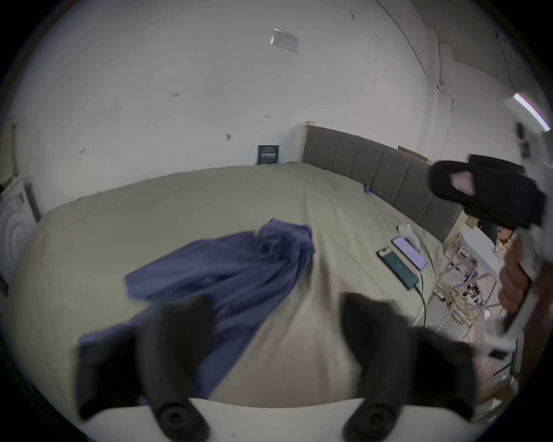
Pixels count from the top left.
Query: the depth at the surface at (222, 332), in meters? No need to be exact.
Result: Maybe 0.20 m.
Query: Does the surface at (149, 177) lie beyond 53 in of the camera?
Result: No
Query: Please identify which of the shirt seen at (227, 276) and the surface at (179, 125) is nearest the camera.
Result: Should be the shirt seen at (227, 276).
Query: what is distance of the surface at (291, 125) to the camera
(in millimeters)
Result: About 1080 mm from the camera.
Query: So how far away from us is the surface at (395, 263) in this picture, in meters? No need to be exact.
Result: The camera is 0.38 m from the surface at (395, 263).
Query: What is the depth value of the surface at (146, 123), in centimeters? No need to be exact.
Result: Maybe 61 cm.
